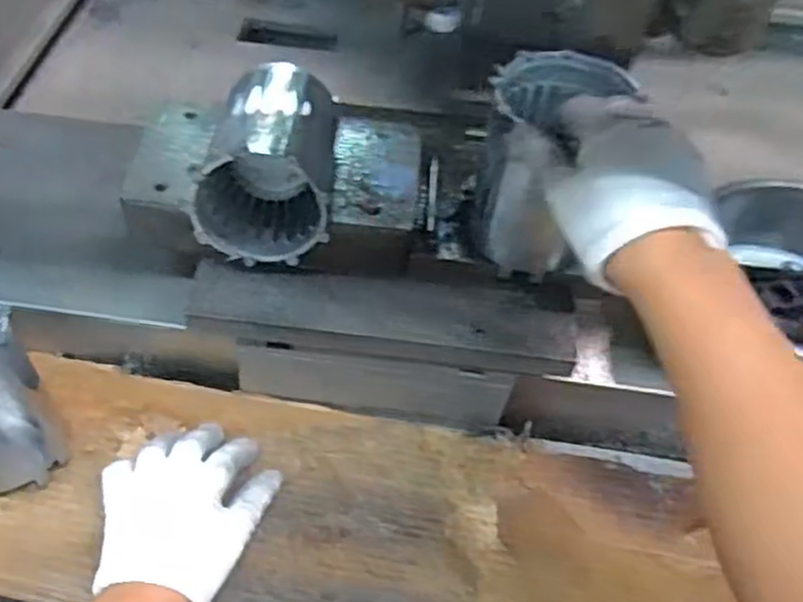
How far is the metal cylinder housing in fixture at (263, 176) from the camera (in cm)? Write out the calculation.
Edges: (266, 63), (266, 265)
Actual span: about 15.0 cm
Span in pixels = 265 - 63 = 202 px
Focal length: about 740 px
Distance from the camera = focal length * actual span / span in pixels = 740 * 15.0 / 202 = 55.0 cm
